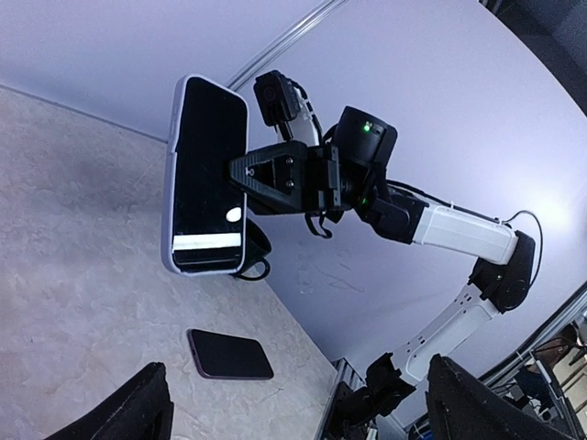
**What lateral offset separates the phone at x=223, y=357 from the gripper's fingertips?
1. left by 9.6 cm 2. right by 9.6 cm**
1.

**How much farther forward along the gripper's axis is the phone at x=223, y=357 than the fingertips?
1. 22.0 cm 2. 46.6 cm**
1.

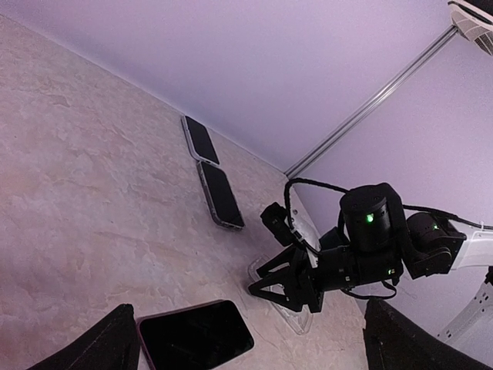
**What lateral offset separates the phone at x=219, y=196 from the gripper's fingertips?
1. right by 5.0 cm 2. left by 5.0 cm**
2.

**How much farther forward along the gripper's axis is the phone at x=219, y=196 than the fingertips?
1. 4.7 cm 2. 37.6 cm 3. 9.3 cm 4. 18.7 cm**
2.

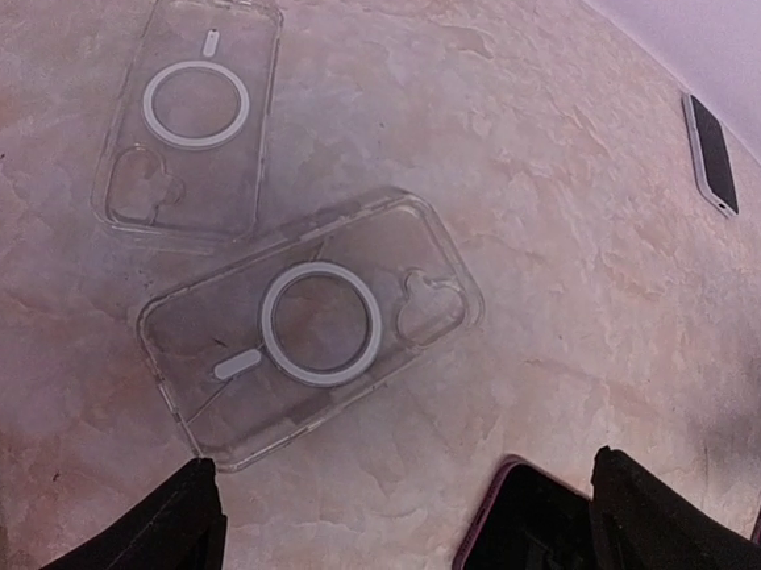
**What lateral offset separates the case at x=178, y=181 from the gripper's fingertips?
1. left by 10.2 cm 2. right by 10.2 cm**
1.

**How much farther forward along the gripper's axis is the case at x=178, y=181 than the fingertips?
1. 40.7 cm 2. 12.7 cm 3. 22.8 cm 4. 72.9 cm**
2.

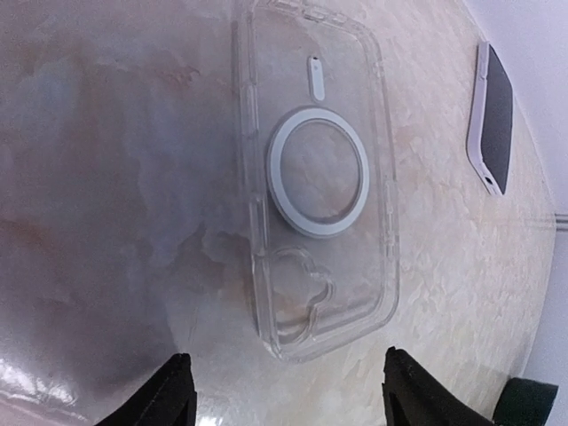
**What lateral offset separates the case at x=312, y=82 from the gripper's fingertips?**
Right by 1.2 cm

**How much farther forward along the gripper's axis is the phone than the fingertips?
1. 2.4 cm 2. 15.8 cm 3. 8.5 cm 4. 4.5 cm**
2.

